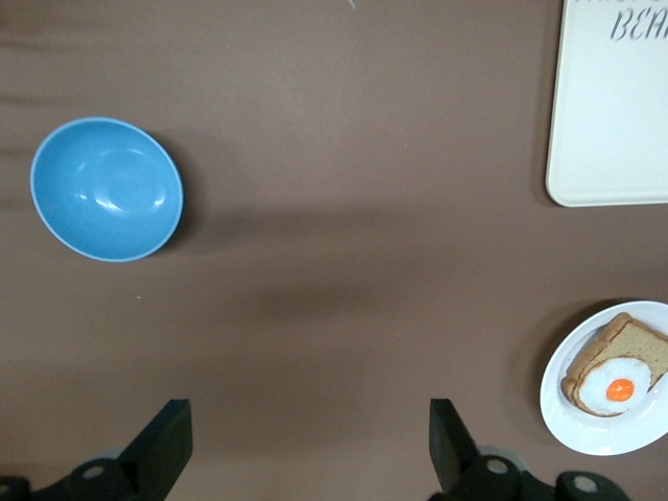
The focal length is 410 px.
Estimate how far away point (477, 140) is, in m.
0.45
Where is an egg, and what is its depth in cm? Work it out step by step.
Position in the image: (616, 385)
Endpoints: (592, 410), (641, 360)
Apparent size = sqrt((641 - 592)^2 + (410 - 360)^2) = 70 px
Actual size ≈ 8.8 cm
Distance = focal length * actual size / apparent size = 410 * 8.8 / 70 = 51.5 cm
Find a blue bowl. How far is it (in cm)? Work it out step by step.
Position in the image: (105, 185)
Endpoints: (58, 237), (155, 141)
Apparent size = sqrt((155 - 58)^2 + (237 - 141)^2) = 136 px
Actual size ≈ 13.2 cm
Distance = focal length * actual size / apparent size = 410 * 13.2 / 136 = 39.8 cm
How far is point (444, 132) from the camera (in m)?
0.44
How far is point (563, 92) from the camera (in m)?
0.44
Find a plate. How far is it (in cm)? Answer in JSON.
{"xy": [631, 430], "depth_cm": 54.5}
